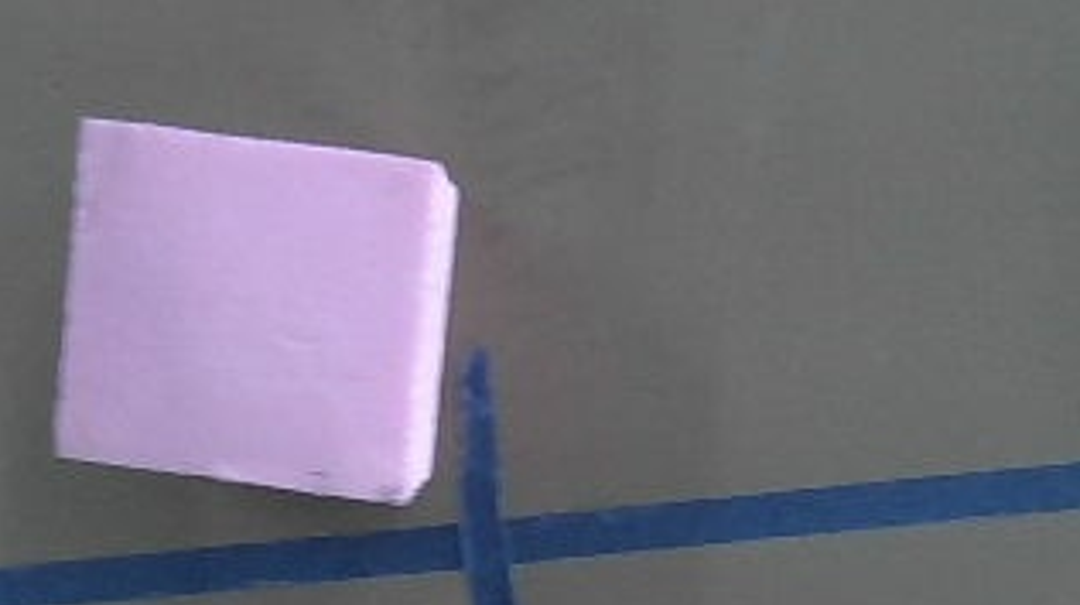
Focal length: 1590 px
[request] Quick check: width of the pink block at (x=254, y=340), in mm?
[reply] 66 mm
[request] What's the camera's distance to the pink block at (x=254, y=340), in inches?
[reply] 10.8 in
